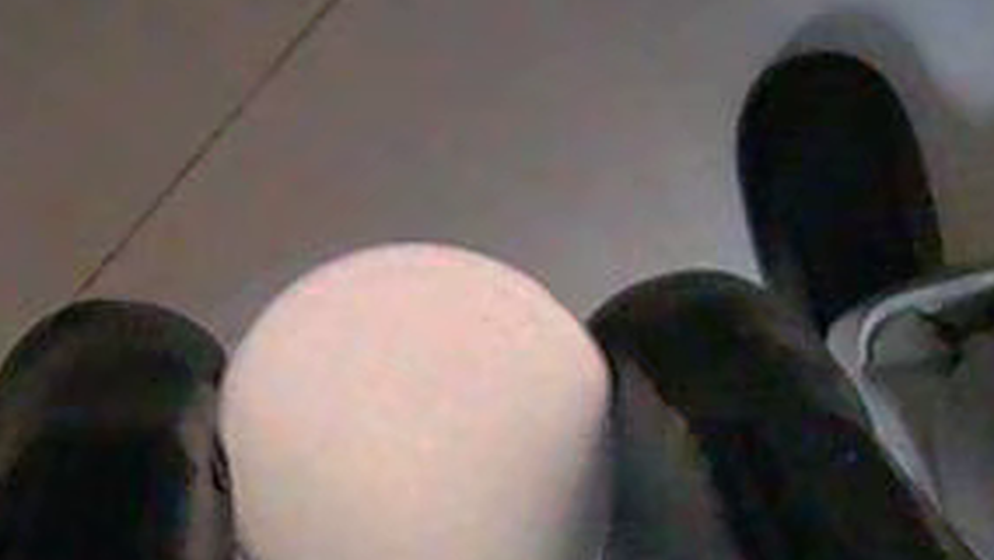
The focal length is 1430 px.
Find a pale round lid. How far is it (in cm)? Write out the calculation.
Position in the image: (418, 397)
Opposite edges: (225, 449), (603, 449)
Size in the image = 603 - 225 = 378 px
True size ≈ 2.4 cm
Depth = focal length × true size / size in the image = 1430 × 2.4 / 378 = 9.1 cm
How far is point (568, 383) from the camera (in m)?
0.09
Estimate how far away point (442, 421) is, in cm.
8.9
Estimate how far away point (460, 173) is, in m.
0.64
